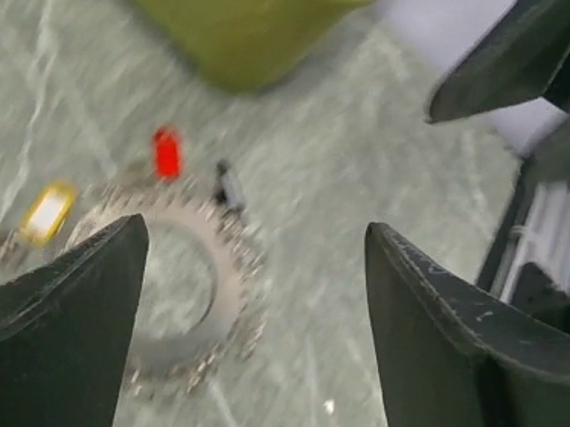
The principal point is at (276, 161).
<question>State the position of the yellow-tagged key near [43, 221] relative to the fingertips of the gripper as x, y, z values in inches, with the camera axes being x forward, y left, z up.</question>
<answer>(10.2, 6.1, -0.9)</answer>
